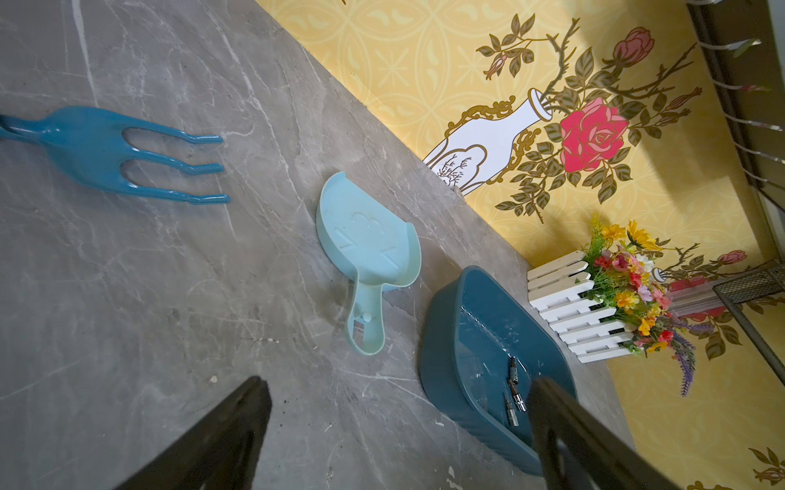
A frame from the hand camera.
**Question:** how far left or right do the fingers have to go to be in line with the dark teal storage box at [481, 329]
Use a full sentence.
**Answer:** In the left-right direction, the dark teal storage box is displaced from the claw by 128 mm right.

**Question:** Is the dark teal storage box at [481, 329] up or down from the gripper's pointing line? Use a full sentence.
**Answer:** In the gripper frame, pointing straight at the dark teal storage box at [481, 329] requires the gripper to move down.

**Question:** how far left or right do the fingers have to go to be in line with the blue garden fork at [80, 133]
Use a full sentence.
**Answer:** In the left-right direction, the blue garden fork is displaced from the claw by 212 mm left.

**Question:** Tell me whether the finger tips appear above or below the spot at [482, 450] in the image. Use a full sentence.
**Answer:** The finger tips appear above the spot at [482, 450] in the image.

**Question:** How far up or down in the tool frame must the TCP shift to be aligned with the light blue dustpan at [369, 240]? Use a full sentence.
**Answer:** The TCP, moving up or down in the gripper's own frame to center on the light blue dustpan at [369, 240], needs to go 67 mm down.

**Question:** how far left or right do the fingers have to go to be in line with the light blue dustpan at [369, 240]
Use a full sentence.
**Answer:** In the left-right direction, the light blue dustpan is displaced from the claw by 31 mm left.

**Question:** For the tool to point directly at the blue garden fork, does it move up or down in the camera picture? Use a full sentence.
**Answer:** To aim directly at the blue garden fork, the end effector must shift, in its own camera frame, up.

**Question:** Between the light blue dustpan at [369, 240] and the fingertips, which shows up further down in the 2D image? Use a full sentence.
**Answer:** In the 2D image, the fingertips appear further down.

